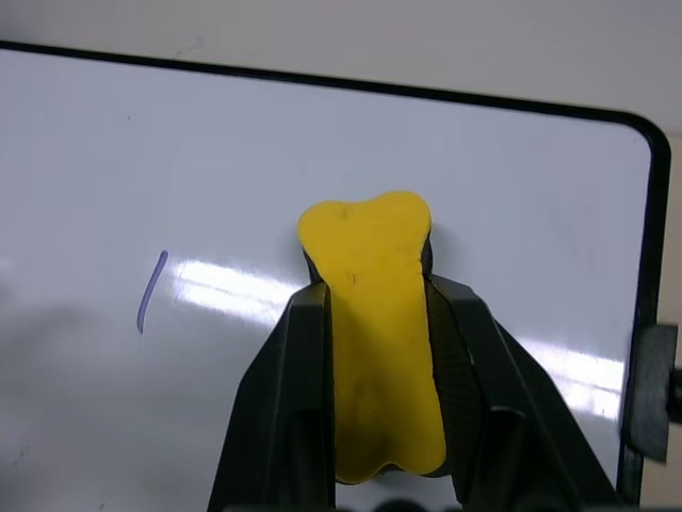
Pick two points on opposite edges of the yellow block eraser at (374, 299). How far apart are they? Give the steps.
Real size ≈ 6.3 cm
Endpoints: (361, 202), (396, 464)
Apparent size = √((396 − 361)² + (464 − 202)²) = 264 px
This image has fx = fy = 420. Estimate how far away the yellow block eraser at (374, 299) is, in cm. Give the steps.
Distance from the camera = focal length × real size ÷ apparent size = 420 × 6.3 ÷ 264 = 10.0 cm
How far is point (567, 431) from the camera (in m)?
0.060
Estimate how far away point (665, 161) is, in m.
0.115
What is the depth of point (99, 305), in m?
0.132
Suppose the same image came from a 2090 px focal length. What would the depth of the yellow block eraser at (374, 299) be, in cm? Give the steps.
Distance from the camera = focal length × real size ÷ apparent size = 2090 × 6.3 ÷ 264 = 49.9 cm
